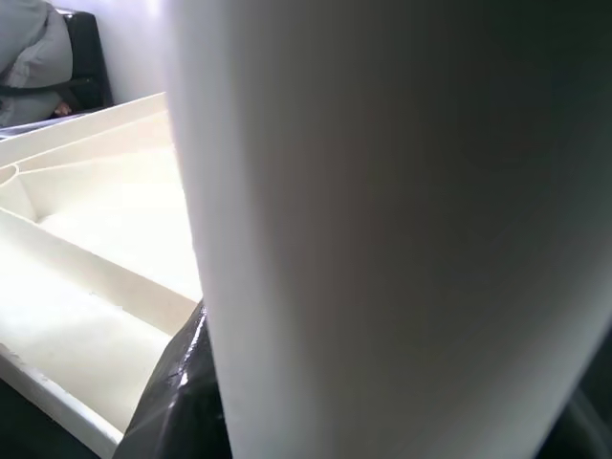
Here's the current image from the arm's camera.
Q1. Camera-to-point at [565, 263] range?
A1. 2.0 in

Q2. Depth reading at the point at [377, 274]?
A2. 1.9 in

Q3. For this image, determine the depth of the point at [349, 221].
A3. 1.8 in

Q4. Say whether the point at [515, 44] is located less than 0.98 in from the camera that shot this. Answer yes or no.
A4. no

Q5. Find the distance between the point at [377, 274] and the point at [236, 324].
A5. 0.9 in

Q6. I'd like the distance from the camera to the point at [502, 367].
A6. 2.2 in

